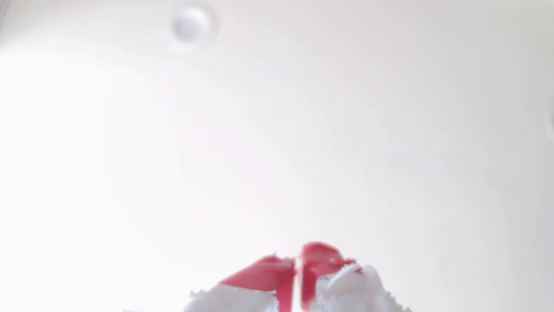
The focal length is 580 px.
- Let me check the distance from the spot at pixel (389,184) to the spot at pixel (192,163). Answer in millimeters. Digits only.
= 259
- Estimate the real-world distance between the spot at pixel (322,212) and the spot at pixel (304,174). Answer in millimeters. Digits only.
= 55
- depth from camera for the spot at pixel (475,85)
Answer in millimeters. Digits only.
= 779
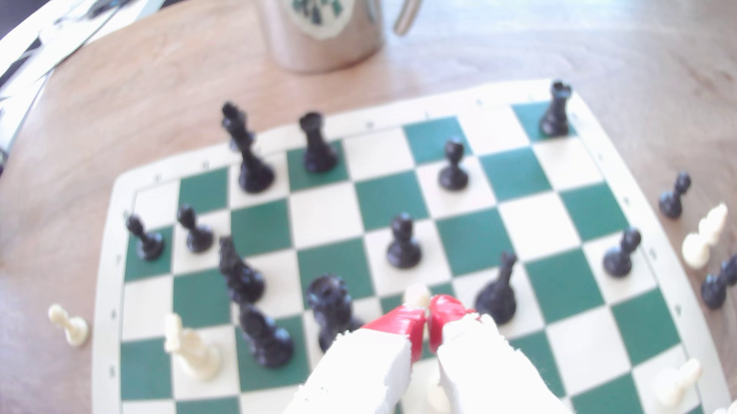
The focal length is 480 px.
- Let me check the distance from the spot at pixel (265,245) to the spot at pixel (251,226). Answer in millimeters. Digits only.
= 17
- Estimate the real-world distance between the spot at pixel (253,234) and the spot at pixel (187,344). Answer in millimeters. Digits only.
= 84
- depth from camera for the spot at pixel (251,226)
Answer in millimeters. Digits only.
= 259
